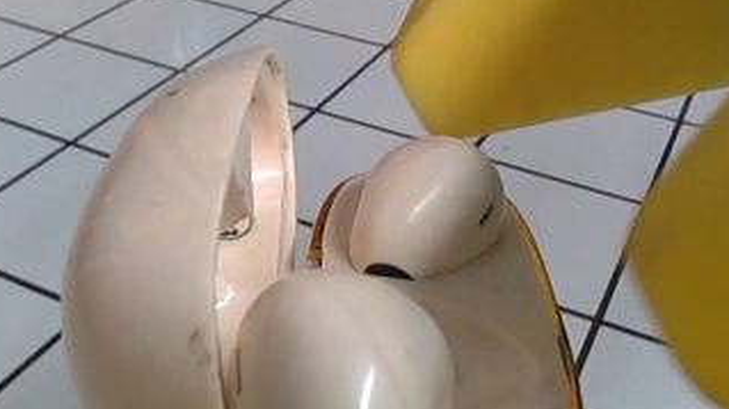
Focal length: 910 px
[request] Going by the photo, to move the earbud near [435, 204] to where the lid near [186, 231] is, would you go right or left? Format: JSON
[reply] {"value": "left"}
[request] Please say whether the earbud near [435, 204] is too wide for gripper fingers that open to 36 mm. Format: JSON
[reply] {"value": false}
